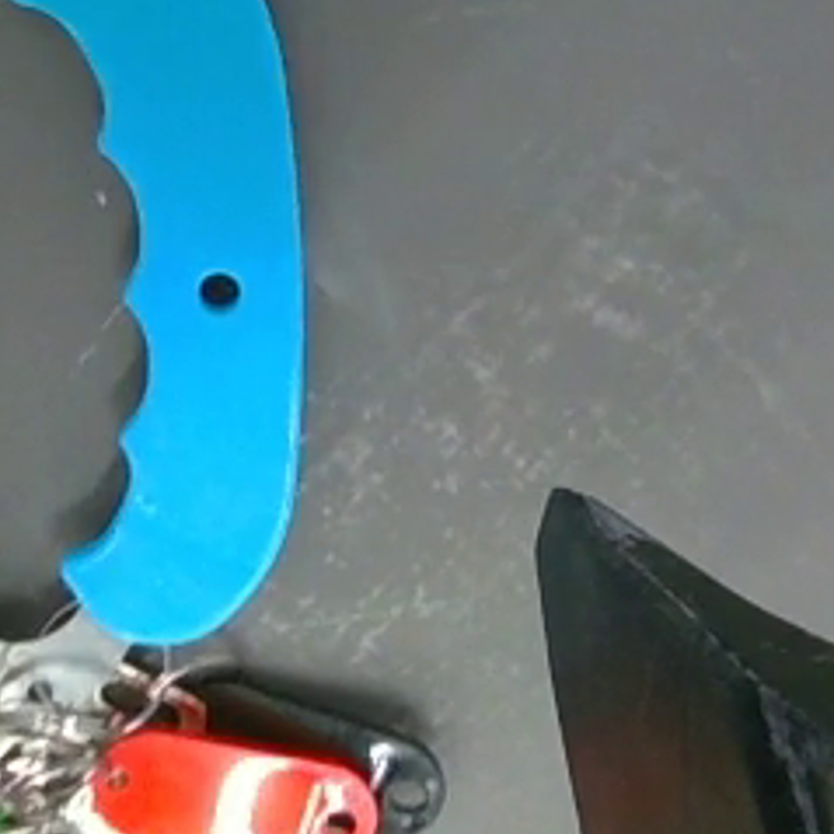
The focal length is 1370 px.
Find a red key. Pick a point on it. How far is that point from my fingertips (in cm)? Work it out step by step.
Where the fingertips would meet: pixel (229, 530), depth ≈ 14.9 cm
Red key: pixel (183, 790), depth ≈ 22.7 cm
Forward = object depth - fingertip depth = 22.7 - 14.9 = 7.8 cm
Right of the fingertips ≈ -0.7 cm
Down from the fingertips ≈ 5.4 cm
Total distance = sqrt(forward^2 + right^2 + down^2) = sqrt(7.8^2 + (-0.7)^2 + 5.4^2) = 9.5 cm
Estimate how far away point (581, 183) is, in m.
0.204
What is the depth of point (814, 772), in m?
0.078
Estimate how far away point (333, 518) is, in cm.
22.4
